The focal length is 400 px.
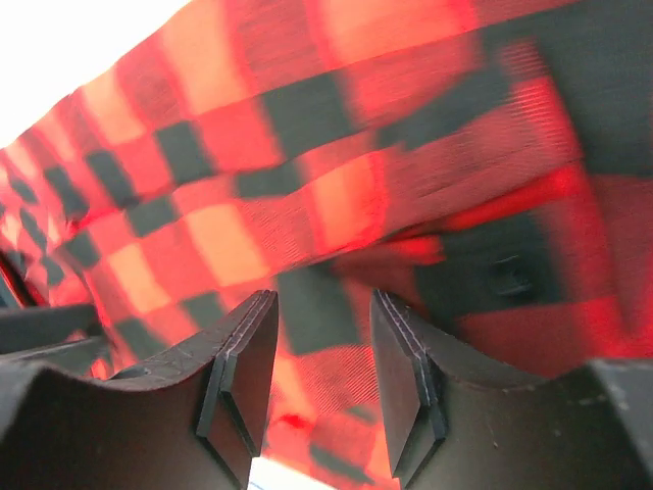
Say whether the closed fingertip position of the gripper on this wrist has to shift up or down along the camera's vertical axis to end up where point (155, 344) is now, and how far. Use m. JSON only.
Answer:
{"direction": "down", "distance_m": 0.046}

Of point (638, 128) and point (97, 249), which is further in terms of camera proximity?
point (97, 249)

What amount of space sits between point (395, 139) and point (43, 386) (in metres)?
0.109

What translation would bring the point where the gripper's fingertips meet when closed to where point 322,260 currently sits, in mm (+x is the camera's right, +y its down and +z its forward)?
(2, -12, 12)

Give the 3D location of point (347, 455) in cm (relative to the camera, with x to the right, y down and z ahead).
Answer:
(1.2, 11.4, 21.4)

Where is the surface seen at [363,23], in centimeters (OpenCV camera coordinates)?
(1.1, -6.1, 11.1)

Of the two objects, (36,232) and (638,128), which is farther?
(36,232)

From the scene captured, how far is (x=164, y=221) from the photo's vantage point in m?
0.211

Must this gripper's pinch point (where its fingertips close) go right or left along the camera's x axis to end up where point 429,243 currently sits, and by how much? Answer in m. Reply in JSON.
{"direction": "right", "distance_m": 0.036}

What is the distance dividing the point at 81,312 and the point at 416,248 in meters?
0.285

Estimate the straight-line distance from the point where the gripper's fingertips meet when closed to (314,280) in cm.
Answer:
2.1

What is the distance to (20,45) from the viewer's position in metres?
0.232

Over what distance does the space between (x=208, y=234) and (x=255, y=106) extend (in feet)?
0.236

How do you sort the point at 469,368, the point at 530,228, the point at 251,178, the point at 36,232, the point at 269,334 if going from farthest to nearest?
the point at 36,232
the point at 251,178
the point at 269,334
the point at 530,228
the point at 469,368

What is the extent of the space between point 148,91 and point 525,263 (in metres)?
0.166

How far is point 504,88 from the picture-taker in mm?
98

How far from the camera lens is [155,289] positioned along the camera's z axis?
23.0cm

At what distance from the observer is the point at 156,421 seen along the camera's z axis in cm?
4.9

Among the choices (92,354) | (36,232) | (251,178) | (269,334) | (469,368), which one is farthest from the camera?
(36,232)

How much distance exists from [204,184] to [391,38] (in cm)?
11.3

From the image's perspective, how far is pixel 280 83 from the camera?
0.453ft

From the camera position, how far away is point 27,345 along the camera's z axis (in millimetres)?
291

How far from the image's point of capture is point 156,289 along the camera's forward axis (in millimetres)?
229

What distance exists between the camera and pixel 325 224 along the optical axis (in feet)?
0.507

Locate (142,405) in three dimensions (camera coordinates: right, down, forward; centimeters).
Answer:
(-2.1, 1.8, 4.5)

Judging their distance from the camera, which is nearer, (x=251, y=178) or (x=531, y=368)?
(x=531, y=368)
